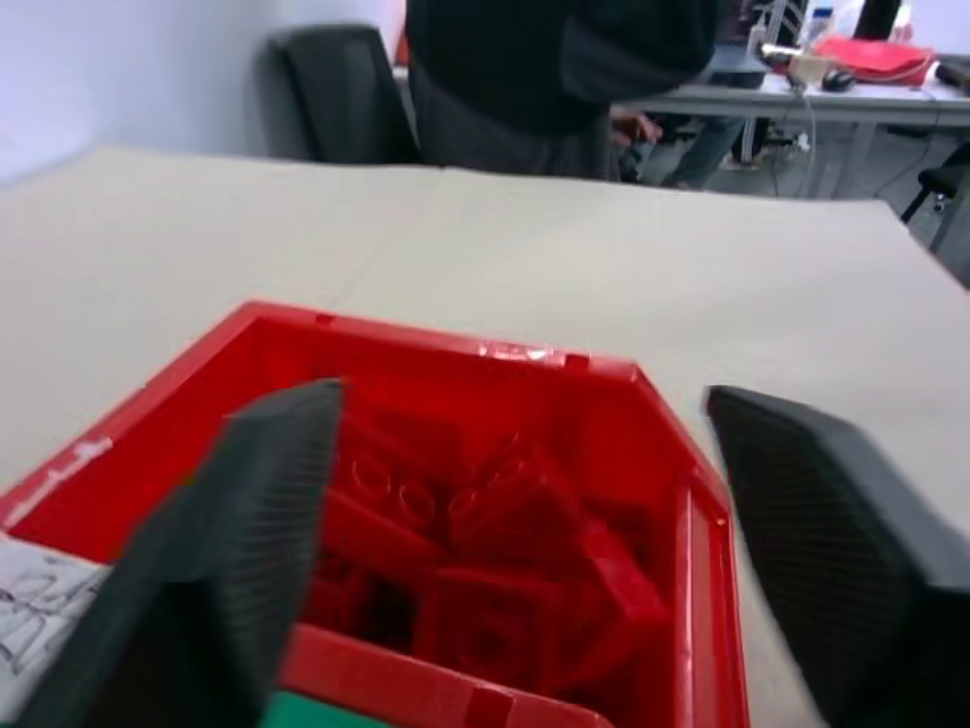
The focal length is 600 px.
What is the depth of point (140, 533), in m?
0.063
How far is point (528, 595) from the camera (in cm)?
16.8
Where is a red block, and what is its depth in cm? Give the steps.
Pixel: (490, 625)
Opposite edges: (418, 615), (557, 639)
Size in pixels = √((557 − 418)² + (639 − 615)²) = 141 px
True size ≈ 4.0 cm
Distance = focal length × true size / size in pixels = 600 × 4.0 / 141 = 17.0 cm
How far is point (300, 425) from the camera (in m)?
0.083
